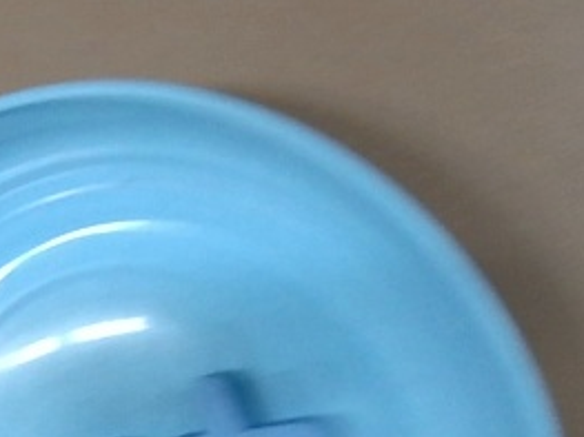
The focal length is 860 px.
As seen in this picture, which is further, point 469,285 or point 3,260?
point 3,260

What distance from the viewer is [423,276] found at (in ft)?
0.596

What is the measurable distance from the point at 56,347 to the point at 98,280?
0.068 ft

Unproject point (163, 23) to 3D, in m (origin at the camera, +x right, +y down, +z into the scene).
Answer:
(-0.031, -0.046, 0.210)

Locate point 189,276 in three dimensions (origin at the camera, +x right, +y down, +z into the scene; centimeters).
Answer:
(-2.4, 1.4, 20.1)

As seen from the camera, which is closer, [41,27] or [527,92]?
[527,92]

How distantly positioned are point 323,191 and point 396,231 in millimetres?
19

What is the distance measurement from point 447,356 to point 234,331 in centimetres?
5.0

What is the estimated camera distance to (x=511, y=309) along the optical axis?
0.620 feet

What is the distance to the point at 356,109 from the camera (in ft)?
0.650

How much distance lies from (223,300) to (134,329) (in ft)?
0.078

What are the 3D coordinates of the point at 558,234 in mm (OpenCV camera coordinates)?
(58, 4, 187)

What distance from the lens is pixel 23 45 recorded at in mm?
219

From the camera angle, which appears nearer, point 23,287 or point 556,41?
point 556,41

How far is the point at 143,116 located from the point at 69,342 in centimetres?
6.1

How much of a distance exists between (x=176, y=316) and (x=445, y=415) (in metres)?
0.067

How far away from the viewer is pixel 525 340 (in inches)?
7.40

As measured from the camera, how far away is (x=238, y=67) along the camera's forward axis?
0.672ft

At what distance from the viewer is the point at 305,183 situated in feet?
0.621

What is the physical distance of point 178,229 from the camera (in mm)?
201

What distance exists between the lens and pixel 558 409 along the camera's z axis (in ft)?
0.611
